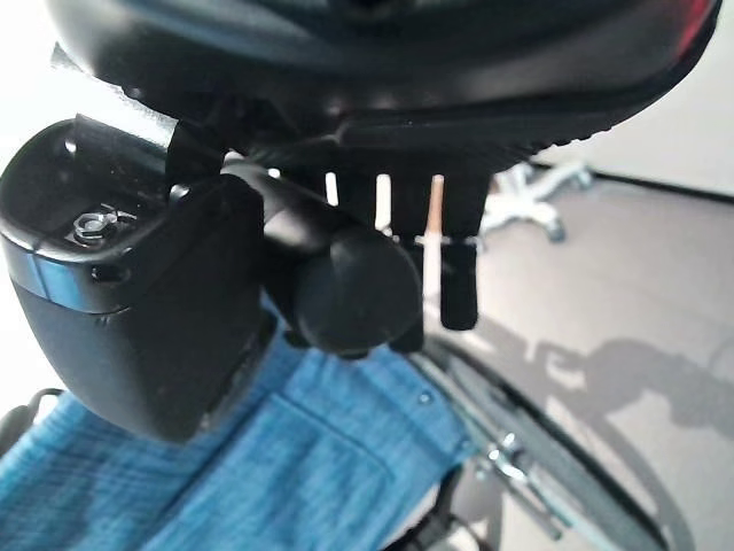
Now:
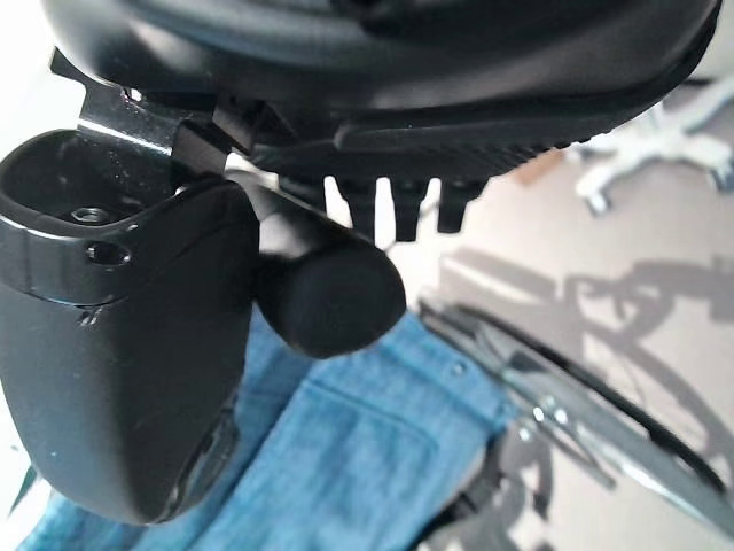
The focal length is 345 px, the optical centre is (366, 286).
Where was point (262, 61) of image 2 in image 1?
on the gripper
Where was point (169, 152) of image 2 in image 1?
moved
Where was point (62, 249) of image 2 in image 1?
moved
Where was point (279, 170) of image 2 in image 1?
on the gripper
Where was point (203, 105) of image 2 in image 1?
on the gripper
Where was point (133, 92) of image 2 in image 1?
moved
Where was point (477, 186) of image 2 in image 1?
on the gripper
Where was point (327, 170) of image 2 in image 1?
on the gripper
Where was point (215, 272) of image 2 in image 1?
on the gripper
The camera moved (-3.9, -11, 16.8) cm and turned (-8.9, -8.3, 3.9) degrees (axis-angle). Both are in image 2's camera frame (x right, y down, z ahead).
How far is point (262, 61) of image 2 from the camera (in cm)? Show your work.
Match in image 1: it moves with the camera, so can't triangulate
Estimated depth: about 4.5 cm
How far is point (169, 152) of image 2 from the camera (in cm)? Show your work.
Match in image 1: it moved, so can't triangulate
Estimated depth: about 5.2 cm
